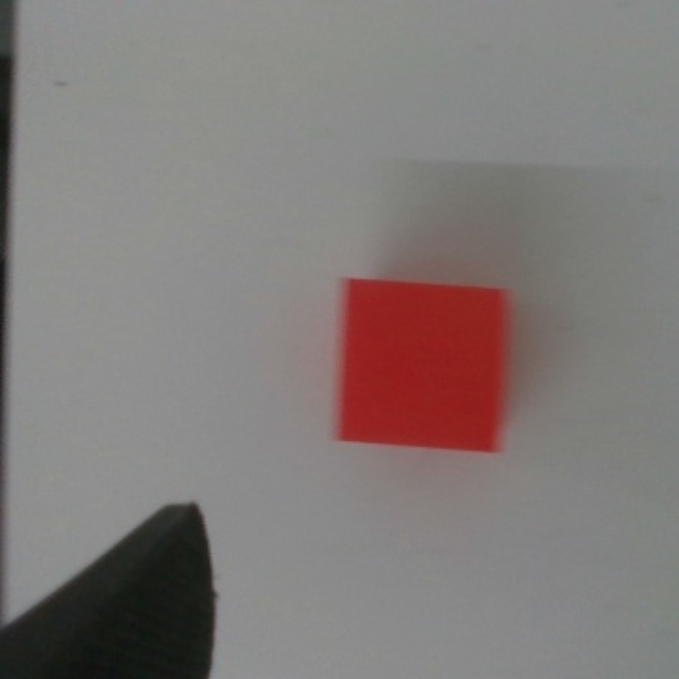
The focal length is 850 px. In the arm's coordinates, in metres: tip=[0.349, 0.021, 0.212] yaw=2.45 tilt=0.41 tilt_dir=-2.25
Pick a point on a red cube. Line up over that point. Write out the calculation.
Red cube: at (423, 364)
Spot straight below the gripper: (467, 449)
Gap right in the picture: about -0.013 m
Gap up in the picture: about 0.030 m
Picture right, in the arm's axes = (cos(yaw), sin(yaw)) = (cos(2.45), sin(2.45)) = (-0.770, 0.638)
Picture up, in the arm's axes = (-sin(yaw), cos(yaw)) = (-0.638, -0.770)
Move = gap right * picture right + gap up * picture up = -0.013 * (-0.770, 0.638) + 0.030 * (-0.638, -0.770) = (-0.009, -0.031) m
New position = tip + move = (0.349, 0.021) + (-0.009, -0.031) = (0.340, -0.010) m
Distance to move = sqrt((-0.009)^2 + (-0.031)^2) = 0.032 m
Lined up before moving (within 0.02 m)? 0.032 >= 0.02, so no
